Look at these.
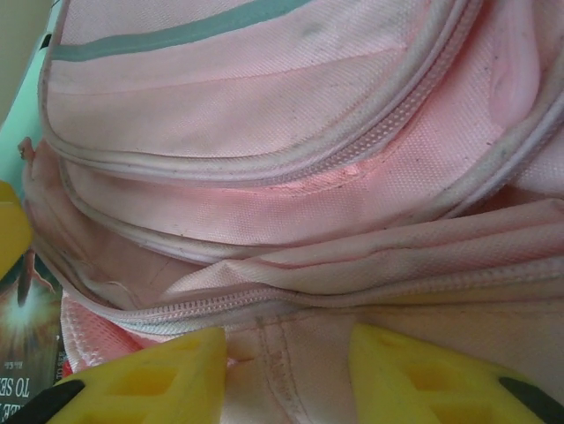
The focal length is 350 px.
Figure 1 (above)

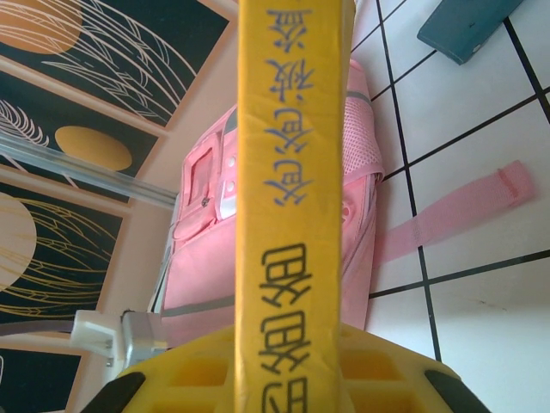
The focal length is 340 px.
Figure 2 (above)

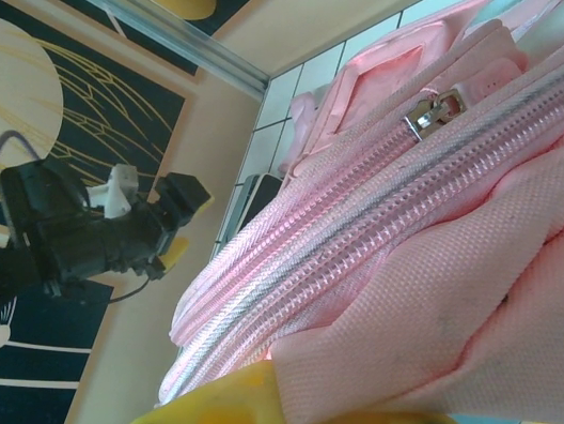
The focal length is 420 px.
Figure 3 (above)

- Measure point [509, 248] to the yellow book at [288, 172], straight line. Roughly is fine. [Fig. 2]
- Looks like 20cm.
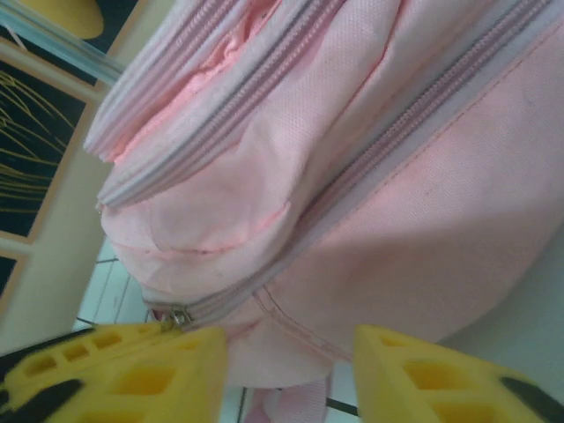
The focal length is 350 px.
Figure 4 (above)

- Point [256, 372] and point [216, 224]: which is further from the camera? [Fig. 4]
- Point [256, 372] is further away.
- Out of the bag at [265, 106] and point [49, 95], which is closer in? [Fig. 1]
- That would be the bag at [265, 106].
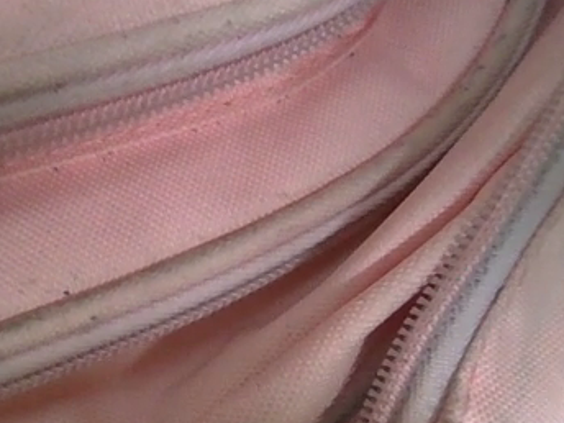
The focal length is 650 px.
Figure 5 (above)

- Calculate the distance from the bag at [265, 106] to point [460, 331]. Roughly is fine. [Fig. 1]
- Roughly 8cm.
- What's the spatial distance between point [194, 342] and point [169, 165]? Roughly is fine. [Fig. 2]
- 86cm
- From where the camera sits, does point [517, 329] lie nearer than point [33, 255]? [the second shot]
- yes
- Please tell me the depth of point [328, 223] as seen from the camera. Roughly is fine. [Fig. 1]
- About 10cm from the camera.
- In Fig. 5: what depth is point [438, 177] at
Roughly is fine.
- 10cm or so.
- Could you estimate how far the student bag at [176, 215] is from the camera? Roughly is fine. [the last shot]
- It's roughly 10cm from the lens.
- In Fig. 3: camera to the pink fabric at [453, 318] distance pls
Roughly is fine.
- Depth: 6cm.
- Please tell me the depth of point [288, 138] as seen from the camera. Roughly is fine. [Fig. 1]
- Approximately 10cm.
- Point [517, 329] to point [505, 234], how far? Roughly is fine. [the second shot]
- About 5cm.
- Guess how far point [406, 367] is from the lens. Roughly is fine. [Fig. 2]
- Its depth is about 6cm.
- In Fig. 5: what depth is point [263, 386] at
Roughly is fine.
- I'd estimate 9cm.
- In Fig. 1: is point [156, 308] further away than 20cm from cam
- no
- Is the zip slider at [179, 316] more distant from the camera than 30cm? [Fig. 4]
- no
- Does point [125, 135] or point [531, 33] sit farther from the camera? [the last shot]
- Farther: point [531, 33]
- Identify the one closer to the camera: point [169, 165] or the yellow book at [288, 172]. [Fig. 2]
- That would be the yellow book at [288, 172].
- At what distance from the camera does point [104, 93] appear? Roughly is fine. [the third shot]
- It's about 69cm away.
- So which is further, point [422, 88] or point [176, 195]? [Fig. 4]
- Point [176, 195], I'd say.
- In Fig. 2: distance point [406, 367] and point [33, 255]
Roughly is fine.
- They're about 92cm apart.
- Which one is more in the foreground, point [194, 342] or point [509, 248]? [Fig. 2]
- Point [194, 342] is closer.
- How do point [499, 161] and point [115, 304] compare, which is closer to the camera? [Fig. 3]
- Point [499, 161] is closer to the camera.
